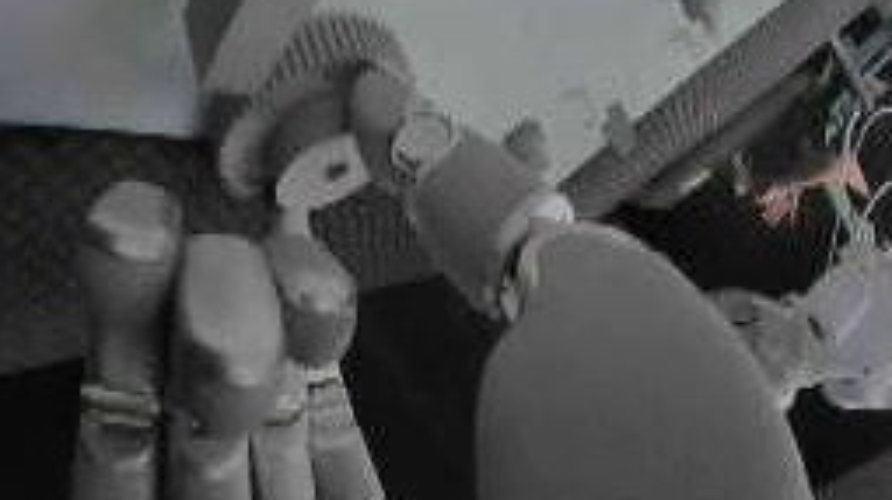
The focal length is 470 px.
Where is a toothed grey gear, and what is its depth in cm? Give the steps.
Location: (327, 57)
Edge pixels: (222, 169), (384, 25)
Apparent span = √((384 − 222)² + (169 − 25)²) = 217 px
Physical span ≈ 5.5 cm
Distance = focal length × physical span ÷ apparent span = 470 × 5.5 ÷ 217 = 11.9 cm
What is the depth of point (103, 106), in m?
0.098
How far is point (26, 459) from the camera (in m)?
0.192
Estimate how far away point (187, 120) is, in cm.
11.9
